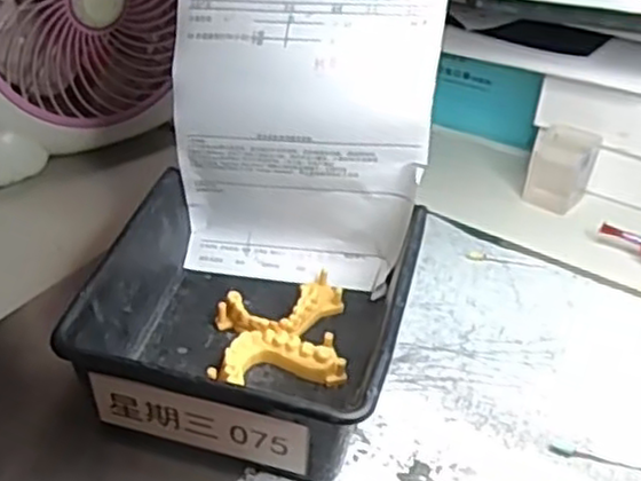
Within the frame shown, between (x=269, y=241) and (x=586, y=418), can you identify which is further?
(x=269, y=241)

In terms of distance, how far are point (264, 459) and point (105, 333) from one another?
113mm

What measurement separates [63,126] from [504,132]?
0.36 m

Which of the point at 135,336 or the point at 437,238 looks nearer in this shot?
the point at 135,336

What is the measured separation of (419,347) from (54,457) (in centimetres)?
22.2

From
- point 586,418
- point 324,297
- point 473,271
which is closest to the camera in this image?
point 586,418

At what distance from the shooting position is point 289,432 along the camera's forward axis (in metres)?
0.38

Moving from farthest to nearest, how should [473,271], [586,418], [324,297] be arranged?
1. [473,271]
2. [324,297]
3. [586,418]

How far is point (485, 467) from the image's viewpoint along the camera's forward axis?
1.355ft

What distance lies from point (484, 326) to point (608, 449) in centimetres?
10.2

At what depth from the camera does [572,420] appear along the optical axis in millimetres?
443

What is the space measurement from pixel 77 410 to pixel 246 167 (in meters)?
0.18

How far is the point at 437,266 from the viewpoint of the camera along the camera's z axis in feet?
1.80

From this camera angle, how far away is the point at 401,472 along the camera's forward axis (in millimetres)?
407

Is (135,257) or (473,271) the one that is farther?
(473,271)

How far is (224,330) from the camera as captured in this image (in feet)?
1.56

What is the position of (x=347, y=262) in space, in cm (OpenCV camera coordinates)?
(1.6, 1.5, 52.1)

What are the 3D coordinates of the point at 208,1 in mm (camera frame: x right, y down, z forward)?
(-66, -139, 469)

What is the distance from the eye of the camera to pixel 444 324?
1.639ft

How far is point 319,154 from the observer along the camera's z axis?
0.48m

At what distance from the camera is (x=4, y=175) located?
0.59 m

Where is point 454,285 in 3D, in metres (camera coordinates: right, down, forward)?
(0.085, 0.030, 0.533)

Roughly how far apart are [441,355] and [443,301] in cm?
4.9
